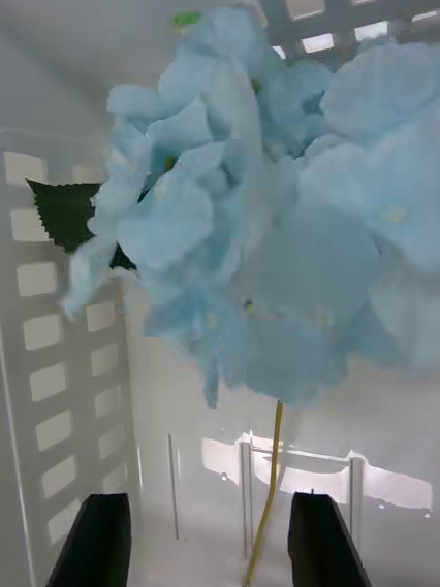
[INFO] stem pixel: 271,491
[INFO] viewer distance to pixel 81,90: 207 millimeters
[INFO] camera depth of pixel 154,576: 265 millimeters
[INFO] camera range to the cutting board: not in the image
